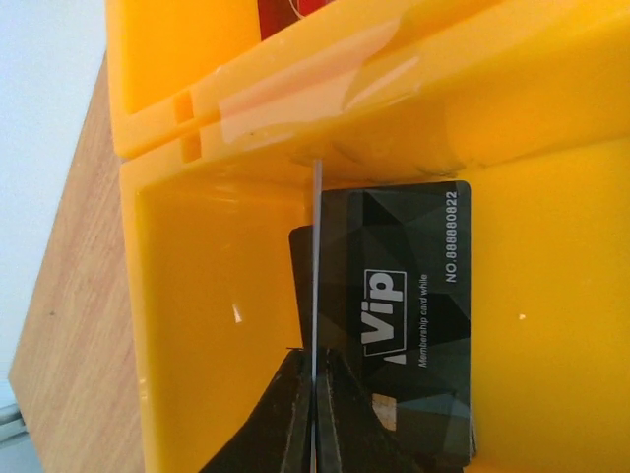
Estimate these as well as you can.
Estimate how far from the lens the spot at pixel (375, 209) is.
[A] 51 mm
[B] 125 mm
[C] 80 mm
B
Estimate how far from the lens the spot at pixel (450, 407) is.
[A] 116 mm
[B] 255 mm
A
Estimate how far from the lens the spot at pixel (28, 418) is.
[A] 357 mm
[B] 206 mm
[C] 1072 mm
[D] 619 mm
A
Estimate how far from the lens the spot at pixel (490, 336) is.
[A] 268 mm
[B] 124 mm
B
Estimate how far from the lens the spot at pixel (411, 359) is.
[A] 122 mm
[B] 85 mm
A
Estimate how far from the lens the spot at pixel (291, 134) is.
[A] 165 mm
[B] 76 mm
B
